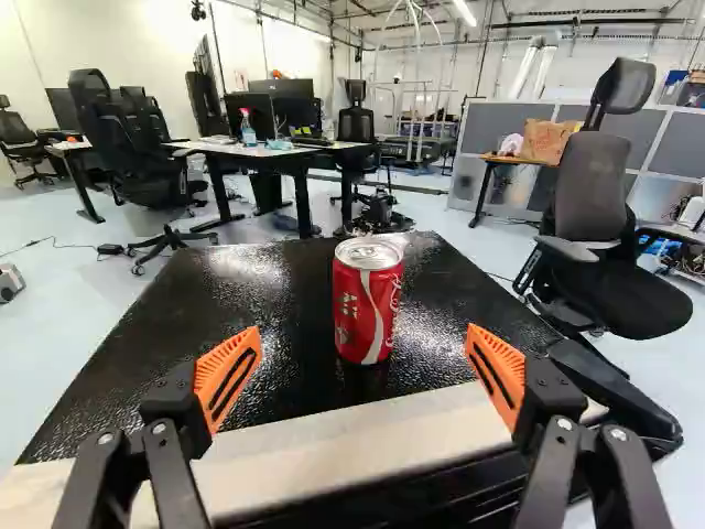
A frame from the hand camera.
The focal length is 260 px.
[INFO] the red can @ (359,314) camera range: 20.6 cm
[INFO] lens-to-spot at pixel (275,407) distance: 20.2 cm
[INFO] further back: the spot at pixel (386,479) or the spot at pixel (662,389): The spot at pixel (662,389)
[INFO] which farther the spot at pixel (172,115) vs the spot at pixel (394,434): The spot at pixel (172,115)
